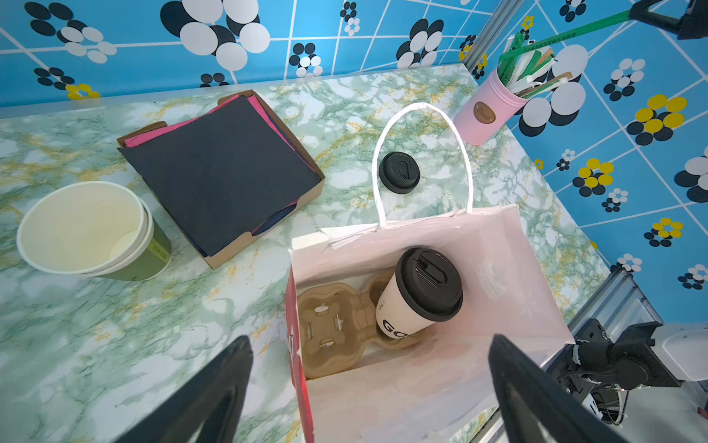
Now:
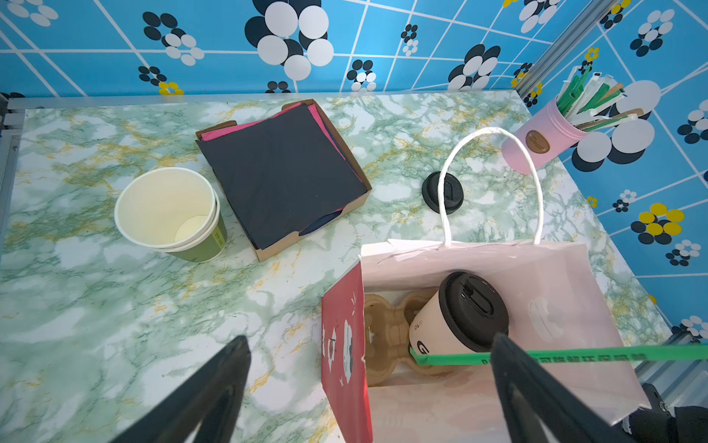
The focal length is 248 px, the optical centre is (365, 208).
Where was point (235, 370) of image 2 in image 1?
on the gripper
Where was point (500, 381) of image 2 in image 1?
on the gripper
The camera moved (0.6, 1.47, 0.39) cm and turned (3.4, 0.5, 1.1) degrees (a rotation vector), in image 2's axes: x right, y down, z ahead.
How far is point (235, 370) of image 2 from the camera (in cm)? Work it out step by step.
Same point in image 1: it moves with the camera, so can't triangulate
Depth ≈ 8.7 cm
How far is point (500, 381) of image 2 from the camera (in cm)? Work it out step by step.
Same point in image 1: it moves with the camera, so can't triangulate
Depth ≈ 8.9 cm
